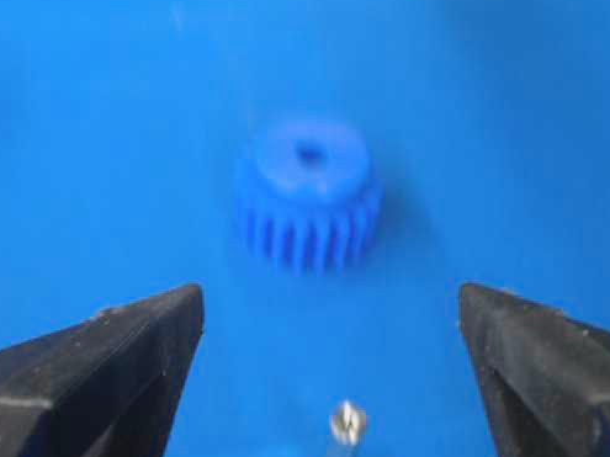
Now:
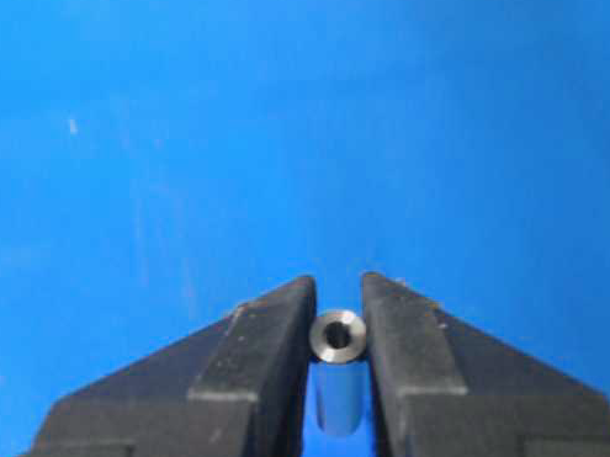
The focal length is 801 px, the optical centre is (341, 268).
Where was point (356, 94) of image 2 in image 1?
[373, 14]
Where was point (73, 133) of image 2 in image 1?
[174, 15]
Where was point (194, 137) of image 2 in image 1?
[258, 26]
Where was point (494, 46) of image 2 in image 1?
out of view
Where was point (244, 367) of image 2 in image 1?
on the gripper
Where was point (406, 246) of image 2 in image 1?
[400, 102]
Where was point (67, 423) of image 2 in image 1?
on the gripper
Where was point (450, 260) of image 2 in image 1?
[430, 113]
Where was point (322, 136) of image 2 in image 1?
[347, 35]
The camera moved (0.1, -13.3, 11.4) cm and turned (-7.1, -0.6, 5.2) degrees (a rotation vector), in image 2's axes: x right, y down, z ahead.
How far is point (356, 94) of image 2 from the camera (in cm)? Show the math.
Match in image 1: (373, 14)
Lens distortion: small
Without the rotation = (373, 14) rotated by (7.1, 0.6, -5.2) degrees = (354, -103)
Shift in y = -103 − 94 = -197 px
Pixels from centre = -103 − 268 = -371 px
Depth = (focal length × move down − pixels from centre × move ahead) / shift = (801 × (-13.3) − (-371) × 11.4) / (-197) = (-10653.3 − (-4229.4)) / (-197) = -6423.9 / (-197) = 32.6 cm
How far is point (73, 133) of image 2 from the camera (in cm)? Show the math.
Match in image 1: (174, 15)
Lens distortion: small
Without the rotation = (174, 15) rotated by (7.1, 0.6, -5.2) degrees = (147, -81)
Shift in y = -81 − 133 = -214 px
Pixels from centre = -81 − 268 = -349 px
Depth = (focal length × move down − pixels from centre × move ahead) / shift = (801 × (-13.3) − (-349) × 11.4) / (-214) = (-10653.3 − (-3978.6)) / (-214) = -6674.7 / (-214) = 31.2 cm
